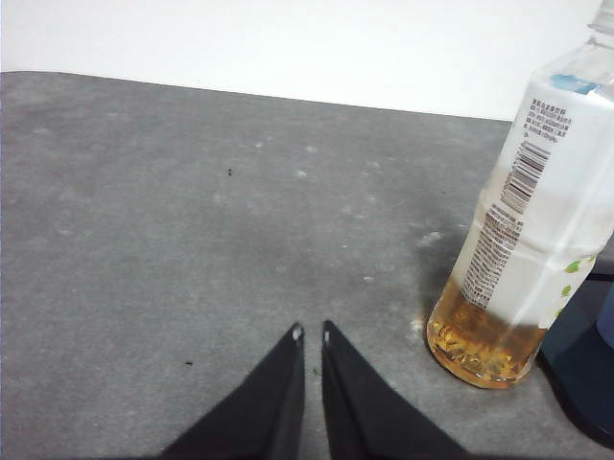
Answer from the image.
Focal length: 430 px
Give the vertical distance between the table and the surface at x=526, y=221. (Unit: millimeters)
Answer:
119 millimetres
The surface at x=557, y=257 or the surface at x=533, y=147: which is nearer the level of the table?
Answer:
The surface at x=557, y=257
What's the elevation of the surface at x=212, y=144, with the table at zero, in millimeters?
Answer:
0 millimetres
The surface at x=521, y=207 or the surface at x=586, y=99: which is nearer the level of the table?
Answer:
The surface at x=521, y=207
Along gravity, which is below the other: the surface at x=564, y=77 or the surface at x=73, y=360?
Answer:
The surface at x=73, y=360
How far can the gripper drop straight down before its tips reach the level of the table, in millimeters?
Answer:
118 millimetres
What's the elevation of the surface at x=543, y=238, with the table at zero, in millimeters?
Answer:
112 millimetres
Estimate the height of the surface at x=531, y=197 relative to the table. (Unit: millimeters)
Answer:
131 millimetres
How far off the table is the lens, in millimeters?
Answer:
209 millimetres
